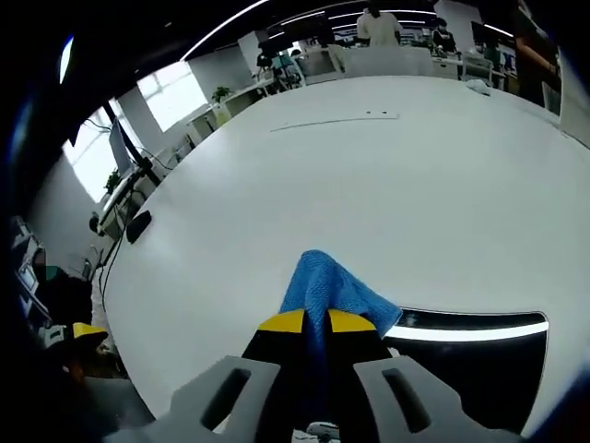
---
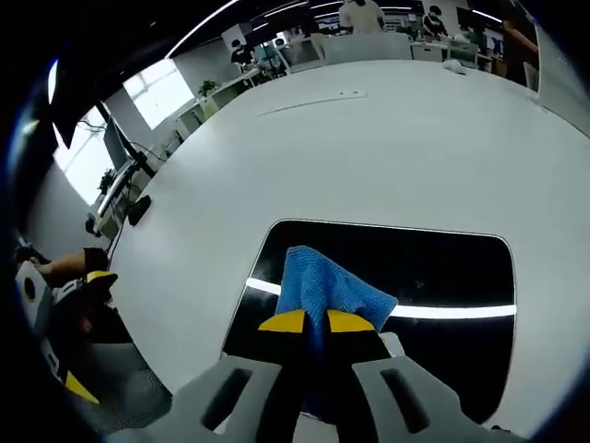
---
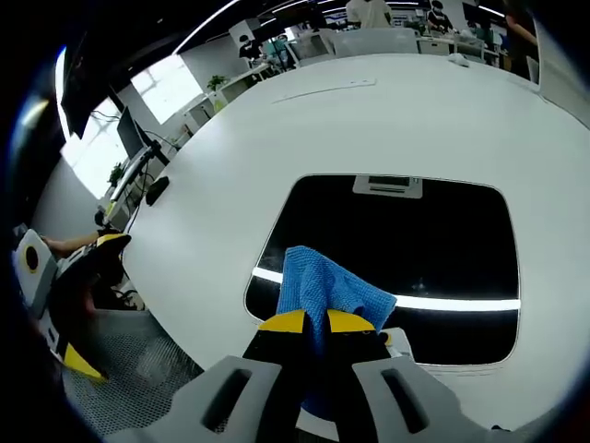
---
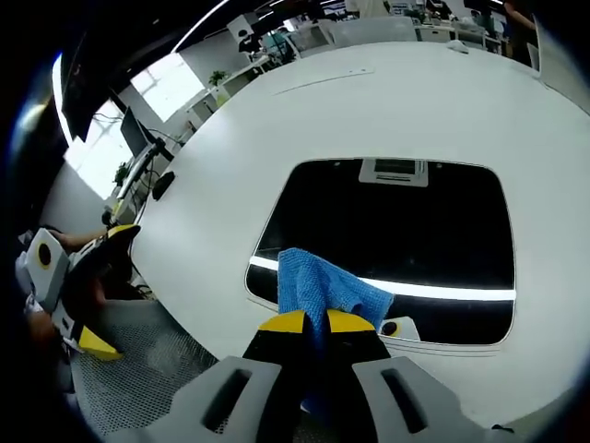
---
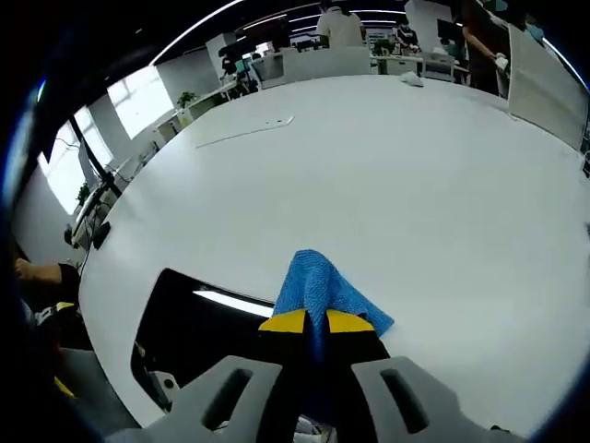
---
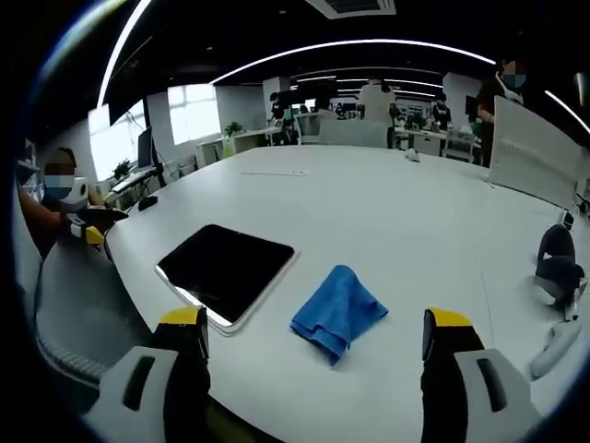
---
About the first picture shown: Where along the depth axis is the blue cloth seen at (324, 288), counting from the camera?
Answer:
0.109 metres
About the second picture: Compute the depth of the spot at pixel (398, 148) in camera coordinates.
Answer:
0.218 metres
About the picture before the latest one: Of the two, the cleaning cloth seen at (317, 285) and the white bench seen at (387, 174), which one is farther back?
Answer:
the white bench
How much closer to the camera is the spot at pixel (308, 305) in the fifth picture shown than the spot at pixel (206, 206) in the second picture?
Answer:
0.173 metres
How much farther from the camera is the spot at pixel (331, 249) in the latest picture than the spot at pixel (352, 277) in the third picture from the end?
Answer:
0.181 metres
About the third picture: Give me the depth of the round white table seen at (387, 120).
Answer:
0.249 metres
